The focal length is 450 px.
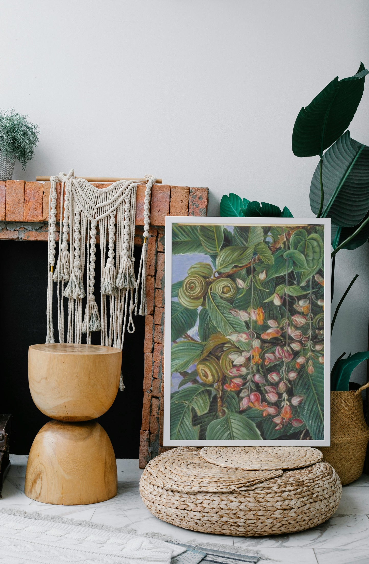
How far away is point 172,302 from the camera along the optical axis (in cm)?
179

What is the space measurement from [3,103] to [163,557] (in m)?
2.07

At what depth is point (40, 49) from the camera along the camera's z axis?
221cm

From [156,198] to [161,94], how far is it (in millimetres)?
581

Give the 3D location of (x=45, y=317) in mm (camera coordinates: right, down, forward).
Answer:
(-679, 171, 2205)

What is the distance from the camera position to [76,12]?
221 centimetres

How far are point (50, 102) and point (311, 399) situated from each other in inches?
71.6

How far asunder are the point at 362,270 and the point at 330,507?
3.83 ft

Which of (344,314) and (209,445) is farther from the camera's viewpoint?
(344,314)

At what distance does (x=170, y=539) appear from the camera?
55.2 inches

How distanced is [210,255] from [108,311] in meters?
0.67

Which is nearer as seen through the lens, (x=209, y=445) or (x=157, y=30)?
(x=209, y=445)

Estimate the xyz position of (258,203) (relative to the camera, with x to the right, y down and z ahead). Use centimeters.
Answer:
(30, -32, 185)

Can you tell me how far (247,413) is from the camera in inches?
69.2

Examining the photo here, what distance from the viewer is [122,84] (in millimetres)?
2199

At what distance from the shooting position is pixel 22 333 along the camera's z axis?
2209 millimetres

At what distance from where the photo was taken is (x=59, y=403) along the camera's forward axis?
5.29 ft

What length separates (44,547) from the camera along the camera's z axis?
1.30 m

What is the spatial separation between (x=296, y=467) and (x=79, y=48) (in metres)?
2.08

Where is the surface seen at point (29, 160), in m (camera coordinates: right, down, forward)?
(-0.74, -0.59, 2.17)
